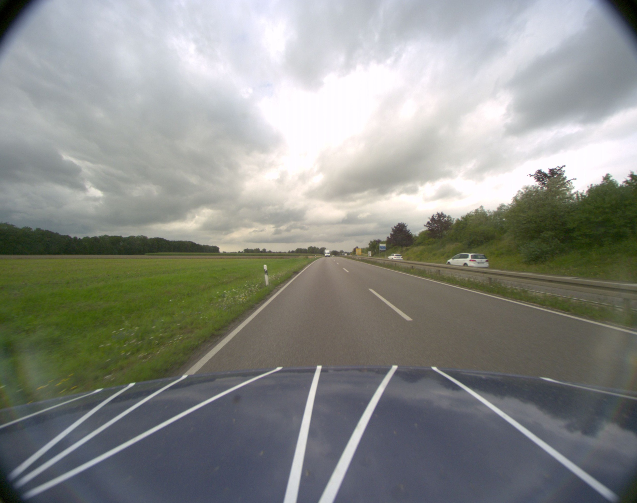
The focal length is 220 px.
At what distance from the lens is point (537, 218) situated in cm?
2242

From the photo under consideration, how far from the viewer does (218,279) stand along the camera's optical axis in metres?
12.6

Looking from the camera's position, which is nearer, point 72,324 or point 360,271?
point 72,324

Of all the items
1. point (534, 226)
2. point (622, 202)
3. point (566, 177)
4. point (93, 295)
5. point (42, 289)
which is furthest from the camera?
point (566, 177)

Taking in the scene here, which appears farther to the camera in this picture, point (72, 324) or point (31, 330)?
point (72, 324)

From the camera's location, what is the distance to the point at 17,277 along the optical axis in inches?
438

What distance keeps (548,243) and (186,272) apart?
31.6 metres

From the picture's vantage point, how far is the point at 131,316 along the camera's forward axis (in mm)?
6377

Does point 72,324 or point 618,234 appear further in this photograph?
point 618,234

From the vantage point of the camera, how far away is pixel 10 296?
674 cm

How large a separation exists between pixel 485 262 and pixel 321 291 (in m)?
15.7

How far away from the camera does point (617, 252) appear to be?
17.0m

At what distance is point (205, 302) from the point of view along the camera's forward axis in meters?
8.36

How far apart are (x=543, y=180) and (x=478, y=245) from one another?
11476 millimetres

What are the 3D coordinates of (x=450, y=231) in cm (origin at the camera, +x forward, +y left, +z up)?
(5418, -3172, 534)

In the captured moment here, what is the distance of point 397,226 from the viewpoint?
66.6m

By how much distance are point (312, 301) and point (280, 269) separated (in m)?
16.5

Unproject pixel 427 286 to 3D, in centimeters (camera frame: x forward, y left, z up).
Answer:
(1016, -492, -148)

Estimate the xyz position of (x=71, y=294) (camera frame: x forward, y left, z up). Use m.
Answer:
(6.83, 7.60, -1.22)

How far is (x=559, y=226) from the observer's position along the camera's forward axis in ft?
69.0

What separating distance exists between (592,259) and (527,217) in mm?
7282

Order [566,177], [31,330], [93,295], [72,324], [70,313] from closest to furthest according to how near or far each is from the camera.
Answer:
1. [31,330]
2. [72,324]
3. [70,313]
4. [93,295]
5. [566,177]

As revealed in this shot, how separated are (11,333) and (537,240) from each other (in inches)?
1305
